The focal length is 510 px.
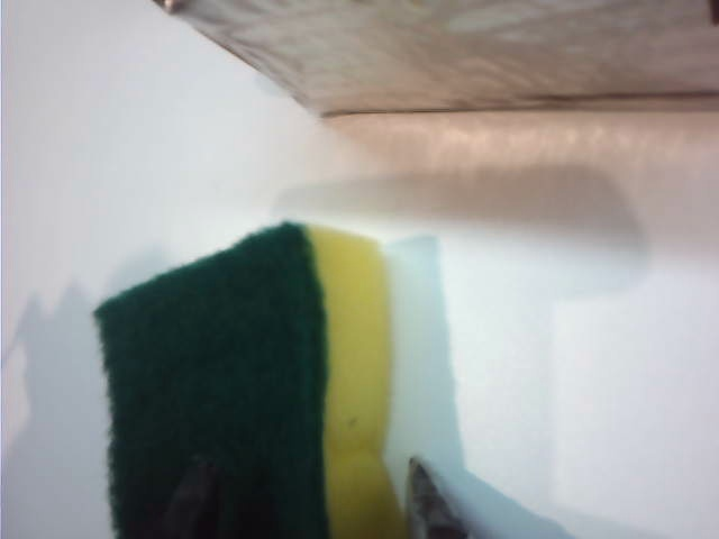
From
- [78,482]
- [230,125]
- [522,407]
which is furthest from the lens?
[78,482]

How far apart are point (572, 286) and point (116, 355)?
0.10 m

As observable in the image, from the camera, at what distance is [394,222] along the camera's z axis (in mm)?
109

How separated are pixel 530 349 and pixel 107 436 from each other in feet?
0.45

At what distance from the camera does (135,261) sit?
0.17 metres

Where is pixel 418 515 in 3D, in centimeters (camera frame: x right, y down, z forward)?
(0.9, 4.2, 8.6)

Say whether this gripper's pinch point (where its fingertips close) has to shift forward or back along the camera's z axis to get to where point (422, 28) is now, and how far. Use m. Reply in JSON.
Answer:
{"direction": "back", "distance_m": 0.017}

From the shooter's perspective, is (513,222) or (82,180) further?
(82,180)

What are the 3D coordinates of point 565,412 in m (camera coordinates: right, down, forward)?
(0.033, 0.024, 0.084)

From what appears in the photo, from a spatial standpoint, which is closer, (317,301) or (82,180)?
(317,301)

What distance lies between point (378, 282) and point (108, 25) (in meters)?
0.17

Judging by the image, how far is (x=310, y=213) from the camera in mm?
123

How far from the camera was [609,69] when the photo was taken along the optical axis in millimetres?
77

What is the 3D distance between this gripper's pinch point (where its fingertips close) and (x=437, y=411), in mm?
25

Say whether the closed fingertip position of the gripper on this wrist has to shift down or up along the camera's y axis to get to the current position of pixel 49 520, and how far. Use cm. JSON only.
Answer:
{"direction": "down", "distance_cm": 5.1}

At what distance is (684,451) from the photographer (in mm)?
74

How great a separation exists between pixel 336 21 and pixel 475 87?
2.7 cm

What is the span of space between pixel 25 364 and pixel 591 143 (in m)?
0.22

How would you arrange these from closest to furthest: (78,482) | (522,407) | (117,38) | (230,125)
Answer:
1. (522,407)
2. (230,125)
3. (78,482)
4. (117,38)

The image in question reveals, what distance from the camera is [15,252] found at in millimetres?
222

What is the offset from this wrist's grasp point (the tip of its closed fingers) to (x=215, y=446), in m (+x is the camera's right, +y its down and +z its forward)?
(-0.021, -0.002, 0.005)

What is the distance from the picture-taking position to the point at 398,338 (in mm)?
105

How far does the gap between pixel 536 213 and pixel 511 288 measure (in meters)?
0.01

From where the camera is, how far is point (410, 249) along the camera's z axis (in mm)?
106

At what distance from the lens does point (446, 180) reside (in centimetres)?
10.3

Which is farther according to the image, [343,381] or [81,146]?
[81,146]

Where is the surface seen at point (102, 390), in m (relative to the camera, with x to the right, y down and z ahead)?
(-0.086, 0.040, 0.167)
